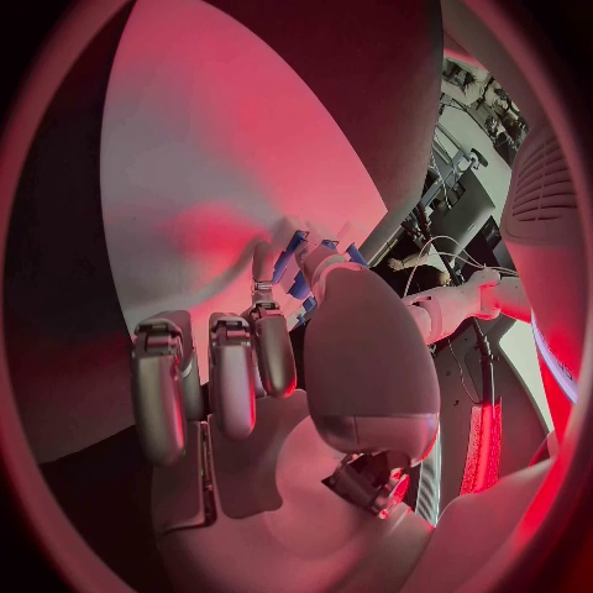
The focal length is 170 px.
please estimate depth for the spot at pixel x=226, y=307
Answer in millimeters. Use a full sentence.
The range from the camera to the spot at pixel x=226, y=307 is 160 mm.
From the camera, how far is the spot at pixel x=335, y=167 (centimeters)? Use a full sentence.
From where the picture was taken, the spot at pixel x=335, y=167 is about 11.7 cm away.
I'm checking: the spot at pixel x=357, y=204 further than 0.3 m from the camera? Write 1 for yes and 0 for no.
0
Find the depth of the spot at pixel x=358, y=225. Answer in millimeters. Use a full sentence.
From where the picture was taken, the spot at pixel x=358, y=225 is about 240 mm away.
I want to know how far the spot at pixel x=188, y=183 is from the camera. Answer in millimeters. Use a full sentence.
Relative to the camera, the spot at pixel x=188, y=183 sits at a depth of 61 mm.
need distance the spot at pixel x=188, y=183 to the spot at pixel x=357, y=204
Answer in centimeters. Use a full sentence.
The 3D distance between the spot at pixel x=188, y=183 and the spot at pixel x=357, y=204 comes to 19.0 cm.
